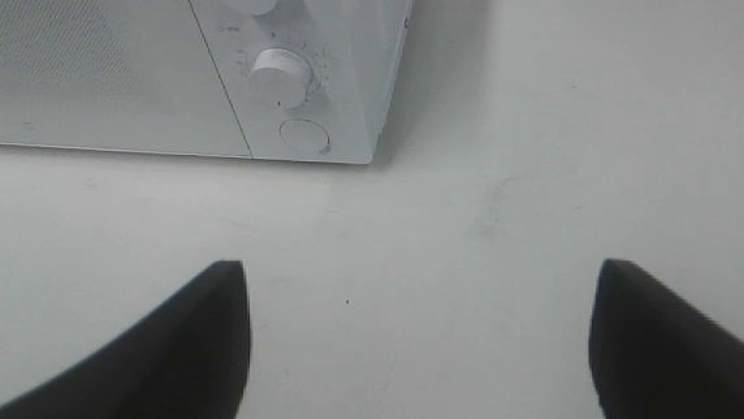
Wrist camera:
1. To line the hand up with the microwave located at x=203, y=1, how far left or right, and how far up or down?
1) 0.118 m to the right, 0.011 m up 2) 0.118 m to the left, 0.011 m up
2
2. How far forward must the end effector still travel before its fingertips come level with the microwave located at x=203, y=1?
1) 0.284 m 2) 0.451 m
1
